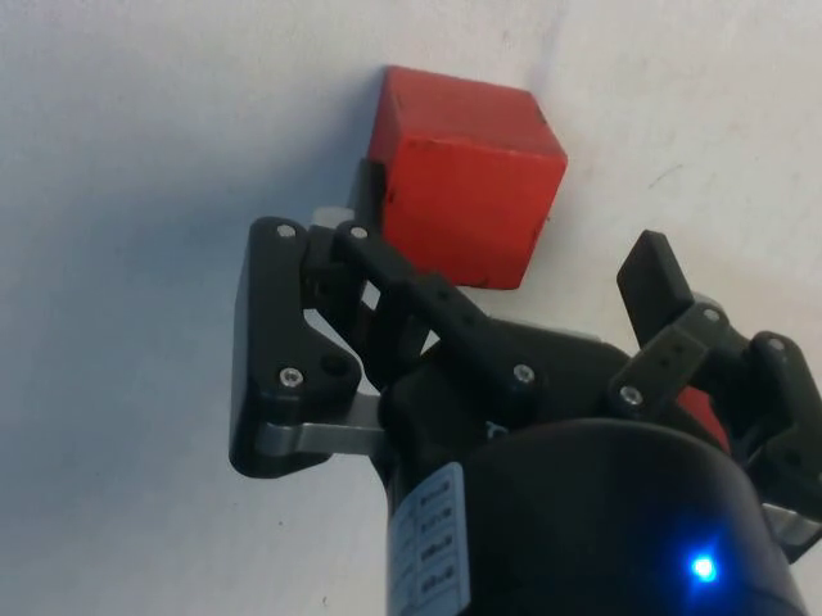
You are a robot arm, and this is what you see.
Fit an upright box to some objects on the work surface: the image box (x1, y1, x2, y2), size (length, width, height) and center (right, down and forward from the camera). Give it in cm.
red cube: [369, 67, 566, 289]; [4.9, 4.6, 6.0]; [1.2, -4.4, 24.9] cm

